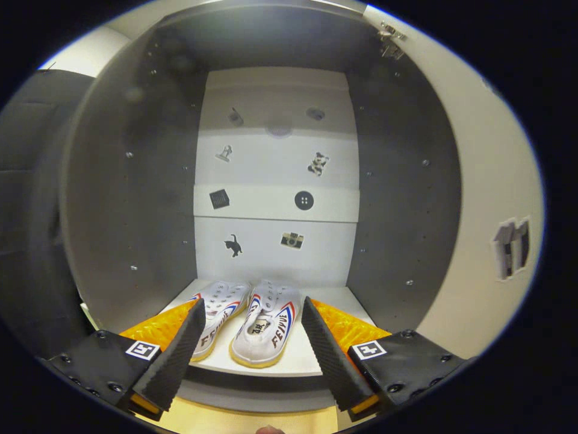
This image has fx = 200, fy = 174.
How far apart are the point at [168, 158] and the shoe cabinet at pixel [133, 199] in real space, point to point (cm)? -> 11.5 centimeters.
Estimate the distance between the camera and the shoe cabinet at pixel [133, 199]. Answer in cm. -> 18.9 centimeters.
Between the point at [217, 106] and the point at [306, 193], what's the distance (cm)? -> 30.3 centimeters.
